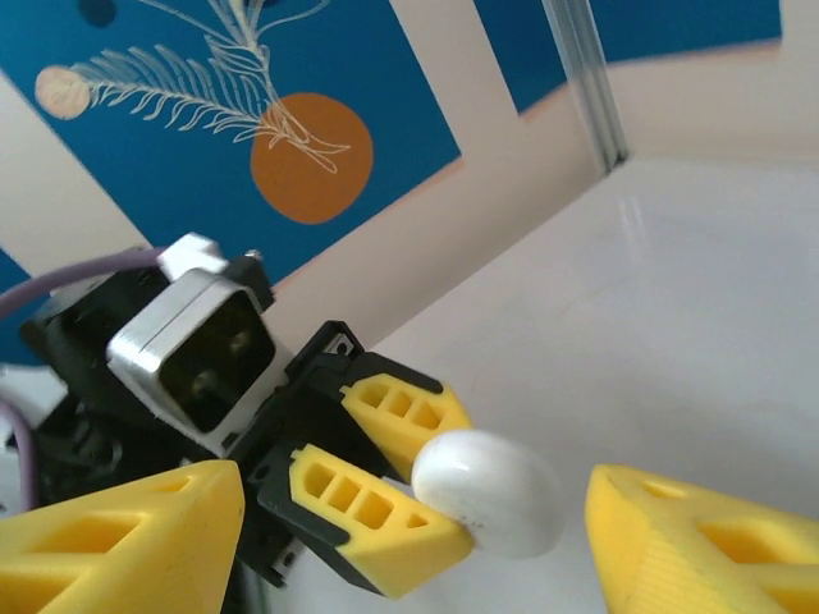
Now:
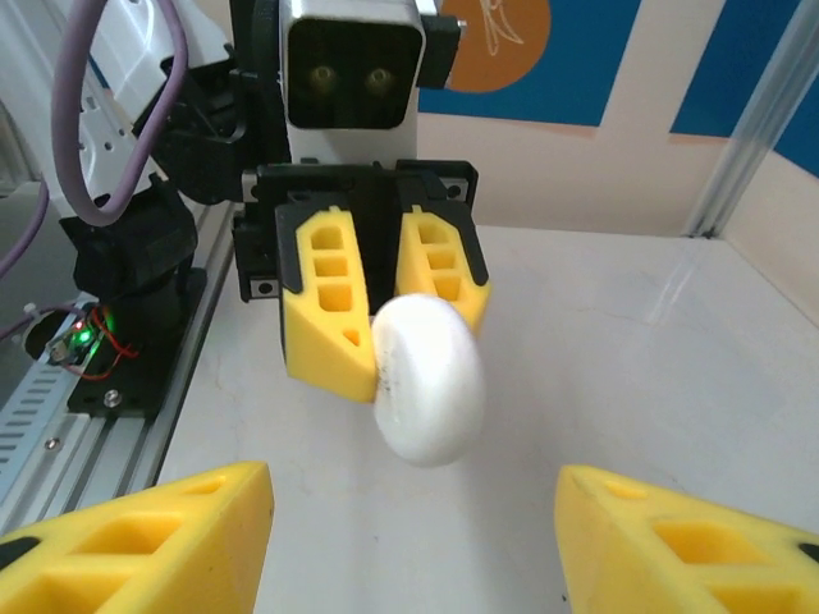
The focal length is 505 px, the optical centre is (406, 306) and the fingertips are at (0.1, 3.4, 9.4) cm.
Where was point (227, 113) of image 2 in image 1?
[91, 439]
